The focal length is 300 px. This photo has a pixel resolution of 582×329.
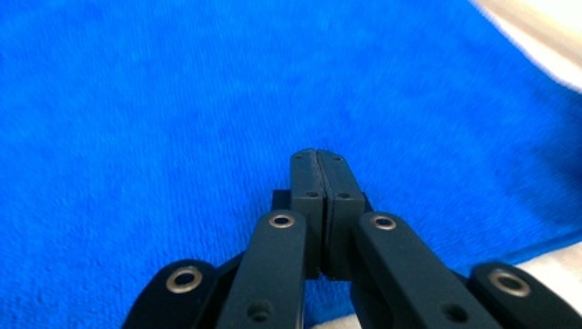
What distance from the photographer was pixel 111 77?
0.468ft

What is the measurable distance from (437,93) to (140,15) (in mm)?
169

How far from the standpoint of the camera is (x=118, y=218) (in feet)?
0.38

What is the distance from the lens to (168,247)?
0.10 meters

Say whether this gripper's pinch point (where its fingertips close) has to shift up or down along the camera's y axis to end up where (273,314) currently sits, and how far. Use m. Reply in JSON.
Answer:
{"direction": "down", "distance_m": 0.017}

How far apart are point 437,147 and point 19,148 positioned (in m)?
0.17

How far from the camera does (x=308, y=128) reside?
5.29 inches

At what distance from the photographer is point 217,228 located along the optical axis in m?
0.10

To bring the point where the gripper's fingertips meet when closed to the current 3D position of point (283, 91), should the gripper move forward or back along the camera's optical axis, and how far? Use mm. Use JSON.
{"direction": "forward", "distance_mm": 33}

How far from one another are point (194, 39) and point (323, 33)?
7.1 centimetres

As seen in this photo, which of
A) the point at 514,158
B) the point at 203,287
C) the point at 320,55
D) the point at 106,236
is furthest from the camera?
the point at 320,55

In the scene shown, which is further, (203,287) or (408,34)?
(408,34)

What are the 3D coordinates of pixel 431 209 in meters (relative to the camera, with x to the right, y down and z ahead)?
(0.054, 0.017, 0.115)

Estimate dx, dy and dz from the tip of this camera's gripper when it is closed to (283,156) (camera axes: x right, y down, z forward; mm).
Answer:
(-11, -9, 1)

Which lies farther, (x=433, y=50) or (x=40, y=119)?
(x=433, y=50)

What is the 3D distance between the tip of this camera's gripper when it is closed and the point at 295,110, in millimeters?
42

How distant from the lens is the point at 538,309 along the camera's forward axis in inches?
1.92

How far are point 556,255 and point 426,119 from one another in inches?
2.73

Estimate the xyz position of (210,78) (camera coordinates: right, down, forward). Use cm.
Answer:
(-4.0, -4.3, 14.9)

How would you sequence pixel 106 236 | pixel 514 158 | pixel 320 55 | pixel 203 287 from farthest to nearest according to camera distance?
pixel 320 55, pixel 514 158, pixel 106 236, pixel 203 287

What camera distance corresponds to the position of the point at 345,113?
0.14 meters

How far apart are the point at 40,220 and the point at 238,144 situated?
0.07 meters

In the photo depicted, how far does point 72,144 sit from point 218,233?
71mm

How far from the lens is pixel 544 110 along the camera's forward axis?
0.14m

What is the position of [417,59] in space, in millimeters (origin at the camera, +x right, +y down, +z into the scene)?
(66, -54, 153)

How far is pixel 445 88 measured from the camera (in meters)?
0.14

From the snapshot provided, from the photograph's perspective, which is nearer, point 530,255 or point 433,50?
point 530,255
